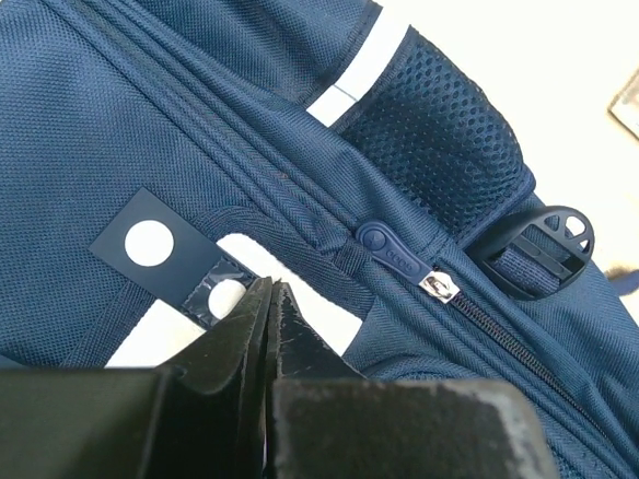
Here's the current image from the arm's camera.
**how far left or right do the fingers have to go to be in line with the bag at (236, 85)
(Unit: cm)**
Left by 1.1 cm.

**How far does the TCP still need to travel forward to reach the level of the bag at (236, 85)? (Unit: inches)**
Approximately 1.8 in.

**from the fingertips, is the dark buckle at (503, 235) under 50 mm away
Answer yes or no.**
No.

